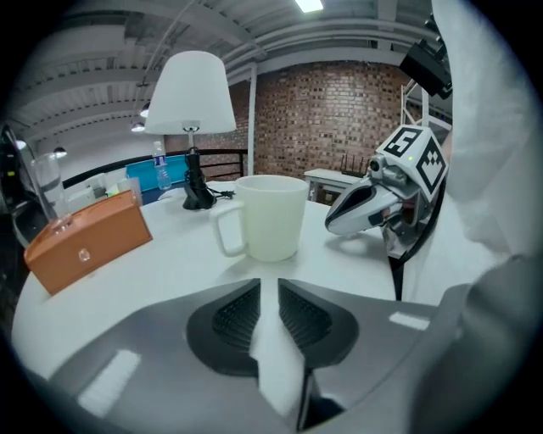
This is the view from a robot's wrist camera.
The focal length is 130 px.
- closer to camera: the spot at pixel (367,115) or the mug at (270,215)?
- the mug at (270,215)
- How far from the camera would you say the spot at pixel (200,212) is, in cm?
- About 29.0 cm from the camera.
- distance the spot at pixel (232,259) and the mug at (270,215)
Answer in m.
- Roughly 0.088 m in a straight line.
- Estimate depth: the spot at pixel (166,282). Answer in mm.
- The depth is 119 mm.
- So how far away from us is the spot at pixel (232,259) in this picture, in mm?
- The camera is 166 mm from the spot at pixel (232,259).
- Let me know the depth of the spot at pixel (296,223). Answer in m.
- I'd estimate 0.147 m.
